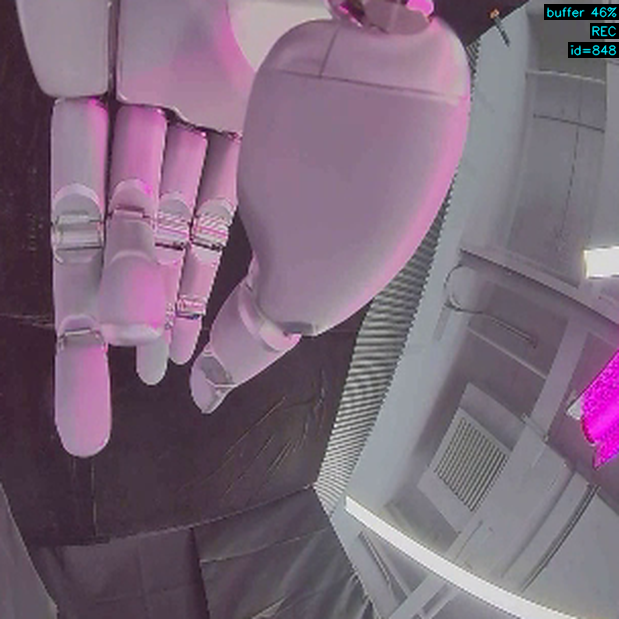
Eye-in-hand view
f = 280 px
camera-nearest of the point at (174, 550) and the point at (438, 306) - the point at (174, 550)
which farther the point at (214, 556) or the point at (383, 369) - the point at (383, 369)
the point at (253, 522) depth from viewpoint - 1.072 m
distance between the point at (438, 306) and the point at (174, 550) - 1.624 m
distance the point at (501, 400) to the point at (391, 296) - 1.047 m
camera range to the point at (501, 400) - 1.511 m
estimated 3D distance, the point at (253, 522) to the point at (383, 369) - 0.831 m
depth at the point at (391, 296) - 1.194 m
